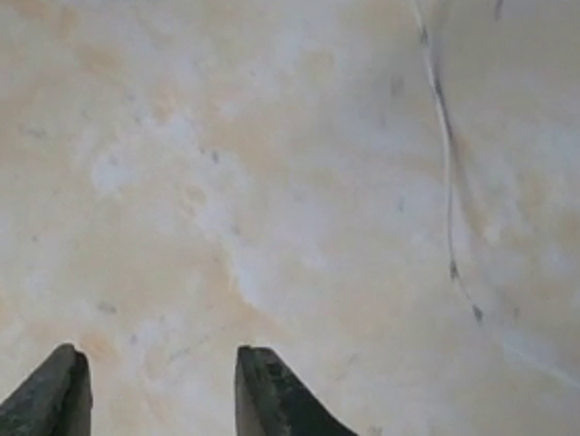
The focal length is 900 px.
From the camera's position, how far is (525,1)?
0.223 meters

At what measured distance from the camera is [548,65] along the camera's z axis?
221mm

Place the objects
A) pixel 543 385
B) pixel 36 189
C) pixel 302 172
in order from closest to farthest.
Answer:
pixel 543 385 → pixel 302 172 → pixel 36 189

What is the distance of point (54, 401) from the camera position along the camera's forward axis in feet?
0.359

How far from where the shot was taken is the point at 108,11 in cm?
27.1

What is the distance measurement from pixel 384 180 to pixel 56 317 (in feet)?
0.373

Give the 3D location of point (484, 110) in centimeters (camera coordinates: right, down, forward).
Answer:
(4.7, -2.6, 22.7)

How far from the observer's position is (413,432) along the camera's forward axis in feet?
0.762

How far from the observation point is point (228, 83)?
0.254 m

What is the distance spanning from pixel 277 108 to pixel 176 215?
1.71 inches

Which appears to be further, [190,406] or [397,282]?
[190,406]

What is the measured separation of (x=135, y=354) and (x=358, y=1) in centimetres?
12.0

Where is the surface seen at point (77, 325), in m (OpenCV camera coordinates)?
(-0.067, 0.034, 0.273)

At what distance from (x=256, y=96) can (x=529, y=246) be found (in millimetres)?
83

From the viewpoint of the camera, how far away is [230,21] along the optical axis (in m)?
0.254

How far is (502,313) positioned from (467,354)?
0.014 meters

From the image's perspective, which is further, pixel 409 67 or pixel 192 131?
pixel 192 131

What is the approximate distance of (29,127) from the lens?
0.281 meters

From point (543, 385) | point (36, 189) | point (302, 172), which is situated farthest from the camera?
point (36, 189)

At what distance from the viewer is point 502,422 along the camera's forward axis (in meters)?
0.224

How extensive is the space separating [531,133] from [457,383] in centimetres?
6.4

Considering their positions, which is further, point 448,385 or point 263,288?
point 263,288

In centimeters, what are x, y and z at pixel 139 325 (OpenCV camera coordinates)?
(-4.6, 3.2, 26.5)
